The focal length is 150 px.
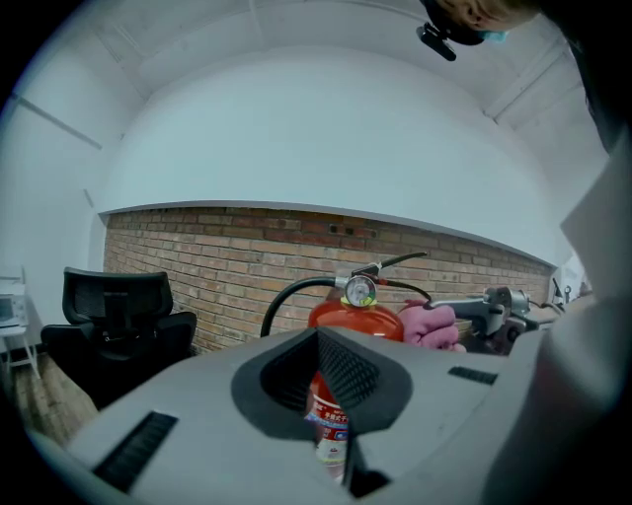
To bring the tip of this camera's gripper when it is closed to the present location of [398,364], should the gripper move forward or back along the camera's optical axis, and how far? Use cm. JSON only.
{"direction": "back", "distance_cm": 5.5}

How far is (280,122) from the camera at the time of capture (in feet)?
1.874

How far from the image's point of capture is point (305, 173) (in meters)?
0.557

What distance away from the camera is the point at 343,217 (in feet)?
2.276

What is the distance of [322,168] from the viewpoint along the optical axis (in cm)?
55.7

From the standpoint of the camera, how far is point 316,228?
694 millimetres

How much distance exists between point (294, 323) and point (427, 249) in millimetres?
773

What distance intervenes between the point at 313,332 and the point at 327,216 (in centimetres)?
64.3

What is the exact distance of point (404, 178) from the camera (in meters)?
0.552

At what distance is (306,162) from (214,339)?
3.304 ft

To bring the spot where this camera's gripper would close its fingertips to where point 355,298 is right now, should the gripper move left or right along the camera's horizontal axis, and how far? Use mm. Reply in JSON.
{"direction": "right", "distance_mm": 41}

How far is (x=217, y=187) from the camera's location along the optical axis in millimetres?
563

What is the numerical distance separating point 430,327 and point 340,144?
0.709m

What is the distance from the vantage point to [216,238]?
2.304ft

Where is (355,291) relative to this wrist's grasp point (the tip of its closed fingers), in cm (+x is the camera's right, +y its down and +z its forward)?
(4.1, -0.9, 6.0)

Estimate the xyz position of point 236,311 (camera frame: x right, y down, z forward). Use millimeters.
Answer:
(-395, 288, 675)

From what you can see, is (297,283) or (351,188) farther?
(351,188)

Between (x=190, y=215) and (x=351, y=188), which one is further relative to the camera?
(x=190, y=215)

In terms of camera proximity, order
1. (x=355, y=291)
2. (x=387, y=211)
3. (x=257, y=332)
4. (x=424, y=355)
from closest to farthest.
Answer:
1. (x=424, y=355)
2. (x=355, y=291)
3. (x=387, y=211)
4. (x=257, y=332)

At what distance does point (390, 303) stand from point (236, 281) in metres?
0.766

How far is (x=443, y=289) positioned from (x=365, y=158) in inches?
31.13

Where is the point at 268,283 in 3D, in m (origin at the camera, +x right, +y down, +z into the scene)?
(-0.221, 0.140, 0.682)

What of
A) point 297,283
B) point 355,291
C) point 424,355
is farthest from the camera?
point 297,283

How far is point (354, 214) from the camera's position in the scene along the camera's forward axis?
1.966 feet

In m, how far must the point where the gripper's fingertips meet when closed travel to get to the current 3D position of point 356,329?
0.058

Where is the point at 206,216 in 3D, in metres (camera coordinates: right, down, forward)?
(-0.600, -0.210, 0.711)
